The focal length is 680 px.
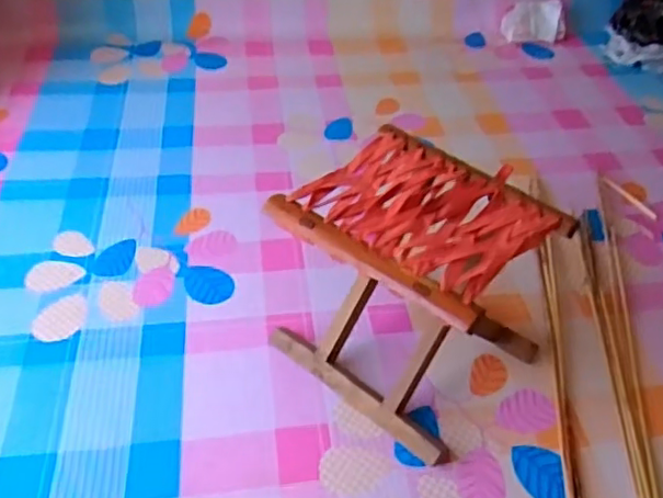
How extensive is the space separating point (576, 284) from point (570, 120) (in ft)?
1.489

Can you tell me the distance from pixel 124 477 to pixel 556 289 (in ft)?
2.122

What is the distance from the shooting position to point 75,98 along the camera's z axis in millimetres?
1347

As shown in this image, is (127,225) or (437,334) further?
(127,225)

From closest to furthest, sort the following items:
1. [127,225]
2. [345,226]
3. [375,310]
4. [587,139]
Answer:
[345,226] < [375,310] < [127,225] < [587,139]

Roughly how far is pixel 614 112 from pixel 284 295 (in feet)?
2.786

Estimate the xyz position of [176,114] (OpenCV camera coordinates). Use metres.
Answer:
(-0.297, -0.259, 1.320)

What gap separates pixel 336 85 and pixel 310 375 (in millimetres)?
755

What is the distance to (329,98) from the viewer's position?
1.405m

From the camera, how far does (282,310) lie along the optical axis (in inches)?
38.87

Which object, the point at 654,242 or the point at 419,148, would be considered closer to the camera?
the point at 419,148

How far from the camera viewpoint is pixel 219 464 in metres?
0.809

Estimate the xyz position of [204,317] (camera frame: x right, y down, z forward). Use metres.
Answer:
(-0.178, 0.096, 0.962)

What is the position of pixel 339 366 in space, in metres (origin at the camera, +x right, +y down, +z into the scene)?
(0.010, 0.155, 0.894)

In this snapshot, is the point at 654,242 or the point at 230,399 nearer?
the point at 230,399

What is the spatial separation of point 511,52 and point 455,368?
904 millimetres

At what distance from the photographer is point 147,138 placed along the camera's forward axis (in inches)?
49.78

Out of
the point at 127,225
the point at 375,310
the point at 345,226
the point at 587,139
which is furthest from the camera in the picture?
the point at 587,139

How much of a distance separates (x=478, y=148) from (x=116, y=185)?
66.4cm

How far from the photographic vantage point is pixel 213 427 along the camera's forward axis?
2.766 ft

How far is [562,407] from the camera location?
2.799 ft

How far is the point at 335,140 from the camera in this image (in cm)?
129.8

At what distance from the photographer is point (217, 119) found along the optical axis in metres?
1.316
